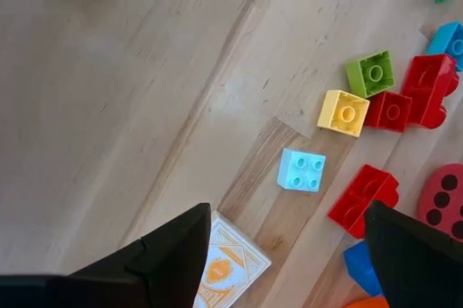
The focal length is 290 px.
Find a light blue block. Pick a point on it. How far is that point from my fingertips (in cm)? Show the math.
Where the fingertips would meet: pixel (287, 213), depth ~ 11.0 cm
Light blue block: pixel (302, 169), depth ~ 23.8 cm
Ahead = object depth - fingertip depth = 23.8 - 11.0 = 12.8 cm
Right of the fingertips ~ 2.4 cm
Down from the fingertips ~ -1.4 cm
Distance = sqrt(ahead**2 + right**2 + down**2) = sqrt(12.8**2 + 2.4**2 + (-1.4)**2) = 13.1 cm
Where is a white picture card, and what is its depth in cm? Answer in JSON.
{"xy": [227, 272], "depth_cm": 23.5}
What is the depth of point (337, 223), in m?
0.264
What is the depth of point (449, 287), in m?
0.062
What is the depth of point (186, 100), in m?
0.216
